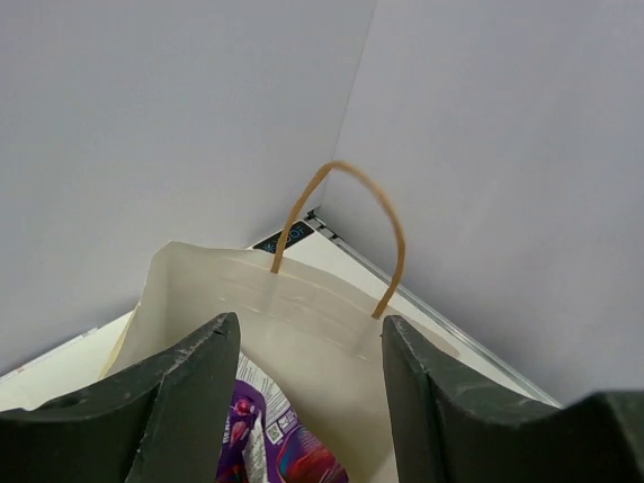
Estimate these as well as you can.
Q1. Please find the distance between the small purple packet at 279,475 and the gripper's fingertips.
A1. 16.7cm

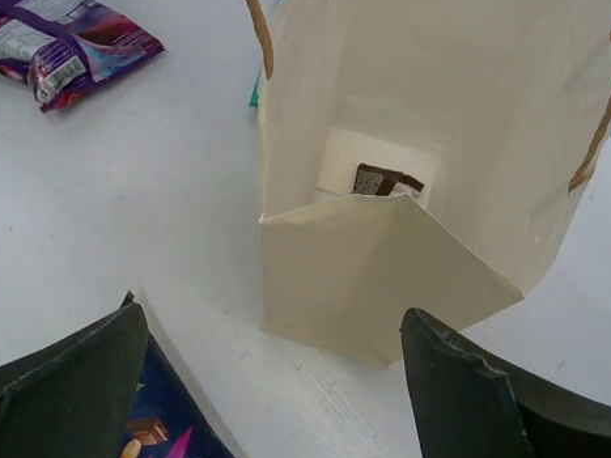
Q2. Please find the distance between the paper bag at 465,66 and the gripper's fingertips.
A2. 29.5cm

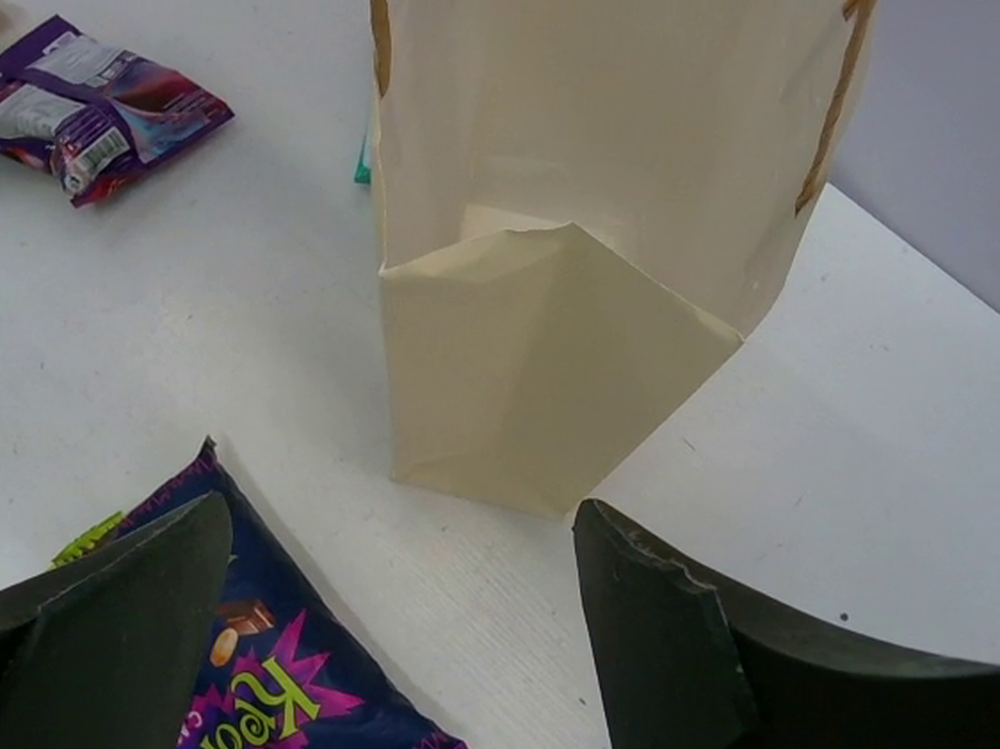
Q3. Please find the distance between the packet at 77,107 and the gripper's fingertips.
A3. 44.3cm

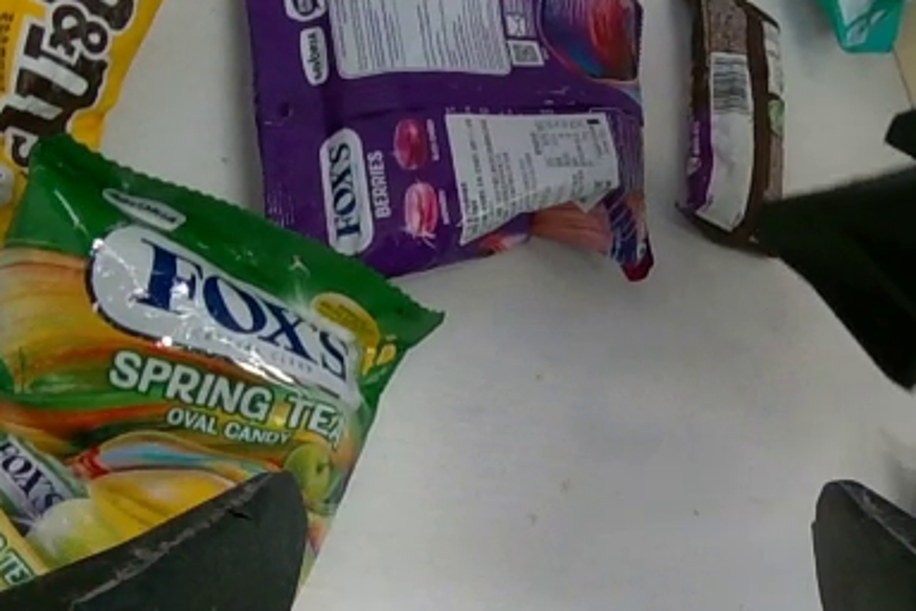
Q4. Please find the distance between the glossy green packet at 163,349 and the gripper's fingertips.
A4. 16.1cm

